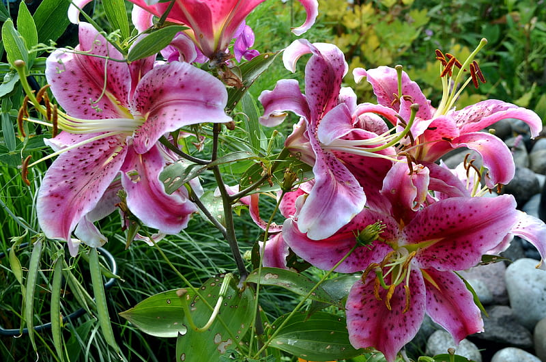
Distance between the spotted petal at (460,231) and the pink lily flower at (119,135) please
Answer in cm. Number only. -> 29.8
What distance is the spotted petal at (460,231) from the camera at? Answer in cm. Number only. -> 76.2
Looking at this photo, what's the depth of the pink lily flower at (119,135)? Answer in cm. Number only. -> 73.5
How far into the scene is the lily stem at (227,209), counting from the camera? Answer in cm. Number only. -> 79.4
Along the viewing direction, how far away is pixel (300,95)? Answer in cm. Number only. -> 73.8
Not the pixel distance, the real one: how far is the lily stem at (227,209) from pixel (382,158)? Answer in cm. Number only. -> 14.4
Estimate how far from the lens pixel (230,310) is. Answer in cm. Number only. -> 78.8
